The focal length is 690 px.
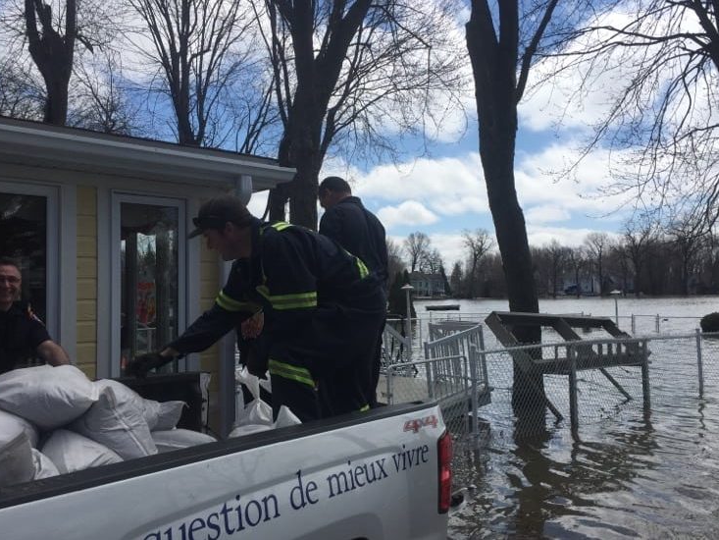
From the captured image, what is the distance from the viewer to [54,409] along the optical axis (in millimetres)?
2314

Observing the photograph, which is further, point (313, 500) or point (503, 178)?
point (503, 178)

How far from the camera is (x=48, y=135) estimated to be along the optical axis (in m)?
4.25

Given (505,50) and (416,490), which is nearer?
(416,490)

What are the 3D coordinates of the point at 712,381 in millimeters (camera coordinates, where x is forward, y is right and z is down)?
(11675, 5949, 1876)

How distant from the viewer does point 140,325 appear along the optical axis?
5495mm

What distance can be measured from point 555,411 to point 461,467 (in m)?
2.57

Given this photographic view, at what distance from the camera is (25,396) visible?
2297 mm

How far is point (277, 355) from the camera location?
2.91 m

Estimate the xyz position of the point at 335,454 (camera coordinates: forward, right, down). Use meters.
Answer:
(2.14, -0.07, 0.57)

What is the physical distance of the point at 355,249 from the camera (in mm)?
4352

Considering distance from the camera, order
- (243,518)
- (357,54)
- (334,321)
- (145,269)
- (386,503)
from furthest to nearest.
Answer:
(357,54) → (145,269) → (334,321) → (386,503) → (243,518)

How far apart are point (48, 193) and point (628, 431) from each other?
21.8 feet

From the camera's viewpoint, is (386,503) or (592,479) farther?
(592,479)

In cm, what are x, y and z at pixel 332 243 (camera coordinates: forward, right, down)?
(310, -12, -12)

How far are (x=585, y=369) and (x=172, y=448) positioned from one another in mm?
6680

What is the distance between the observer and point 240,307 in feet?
11.1

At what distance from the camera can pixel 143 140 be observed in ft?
15.8

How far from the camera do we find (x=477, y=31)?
10084mm

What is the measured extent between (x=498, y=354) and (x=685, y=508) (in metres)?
3.54

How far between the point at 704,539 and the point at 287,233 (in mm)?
3800

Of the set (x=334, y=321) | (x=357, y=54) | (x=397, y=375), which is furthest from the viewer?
(x=357, y=54)

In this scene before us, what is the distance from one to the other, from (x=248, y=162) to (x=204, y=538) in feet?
13.1
